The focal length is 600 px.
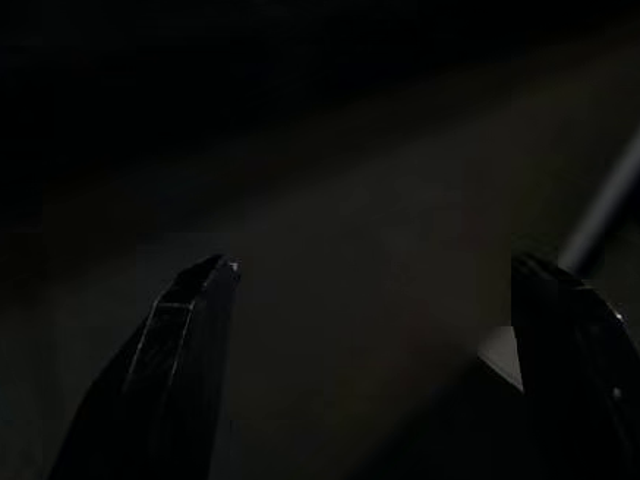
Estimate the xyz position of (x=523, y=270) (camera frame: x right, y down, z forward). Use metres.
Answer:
(0.035, 0.005, 0.104)

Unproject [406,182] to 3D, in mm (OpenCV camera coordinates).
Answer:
(59, -40, 410)

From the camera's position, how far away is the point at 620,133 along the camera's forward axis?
2.802ft

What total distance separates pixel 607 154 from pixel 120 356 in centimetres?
91.3

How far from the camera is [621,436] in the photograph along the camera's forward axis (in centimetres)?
7.0

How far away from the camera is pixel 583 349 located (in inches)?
3.19

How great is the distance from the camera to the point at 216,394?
0.329ft

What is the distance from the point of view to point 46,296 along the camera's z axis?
222 millimetres

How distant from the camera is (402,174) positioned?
397 mm

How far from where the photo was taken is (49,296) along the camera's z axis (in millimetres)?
223

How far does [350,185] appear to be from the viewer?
1.159ft

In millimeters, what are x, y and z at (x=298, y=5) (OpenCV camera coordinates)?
(-8, -87, 215)

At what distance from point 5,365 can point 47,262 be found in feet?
0.161

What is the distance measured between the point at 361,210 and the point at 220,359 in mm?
284

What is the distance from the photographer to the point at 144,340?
8.5 cm
